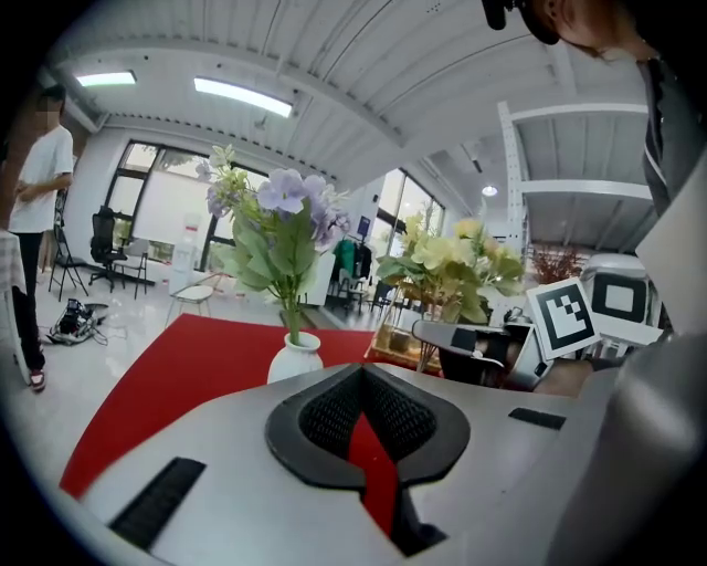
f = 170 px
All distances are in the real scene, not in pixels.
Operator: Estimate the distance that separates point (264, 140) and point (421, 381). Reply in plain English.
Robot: Taking depth into account, point (264, 140) and point (421, 381) are 3.70 m apart.
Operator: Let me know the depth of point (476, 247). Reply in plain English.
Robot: From the viewpoint of this photo, point (476, 247) is 0.19 m away.
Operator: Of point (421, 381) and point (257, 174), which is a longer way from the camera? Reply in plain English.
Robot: Out of point (421, 381) and point (257, 174), the one further from the camera is point (257, 174).
